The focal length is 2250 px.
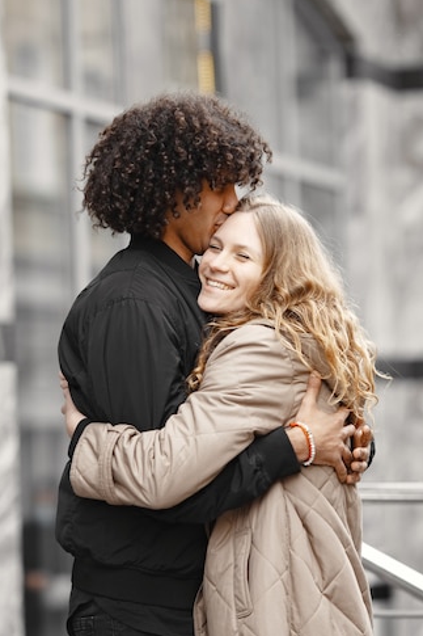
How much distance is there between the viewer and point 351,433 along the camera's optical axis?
470cm

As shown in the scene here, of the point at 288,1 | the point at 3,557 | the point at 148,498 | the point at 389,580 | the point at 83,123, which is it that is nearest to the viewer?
the point at 148,498

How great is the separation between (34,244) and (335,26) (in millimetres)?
4678

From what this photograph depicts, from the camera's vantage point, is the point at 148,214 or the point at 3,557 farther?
the point at 3,557

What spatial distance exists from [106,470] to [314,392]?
516mm

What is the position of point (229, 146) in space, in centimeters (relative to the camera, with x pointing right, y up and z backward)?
(4, 35, -463)

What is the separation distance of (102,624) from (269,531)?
412mm

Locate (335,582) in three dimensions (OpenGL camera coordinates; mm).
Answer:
(251, -533, -4528)

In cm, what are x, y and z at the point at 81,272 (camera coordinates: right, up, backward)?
(-64, 22, -1102)

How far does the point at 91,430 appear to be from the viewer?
4486 mm

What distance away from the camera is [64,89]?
432 inches

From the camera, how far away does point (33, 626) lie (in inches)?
412

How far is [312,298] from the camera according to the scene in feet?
15.5

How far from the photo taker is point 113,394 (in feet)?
14.6

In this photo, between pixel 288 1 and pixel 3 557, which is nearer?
pixel 3 557

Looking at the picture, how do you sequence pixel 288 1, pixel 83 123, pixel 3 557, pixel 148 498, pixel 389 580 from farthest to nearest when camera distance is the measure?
pixel 288 1, pixel 83 123, pixel 3 557, pixel 389 580, pixel 148 498

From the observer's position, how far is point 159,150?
4.60 meters

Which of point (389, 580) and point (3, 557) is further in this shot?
point (3, 557)

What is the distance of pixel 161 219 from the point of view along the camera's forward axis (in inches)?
186

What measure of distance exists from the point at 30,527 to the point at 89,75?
2329 millimetres

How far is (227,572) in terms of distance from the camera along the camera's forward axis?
4465mm

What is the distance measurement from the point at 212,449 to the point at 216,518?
0.77ft

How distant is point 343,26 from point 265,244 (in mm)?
10086
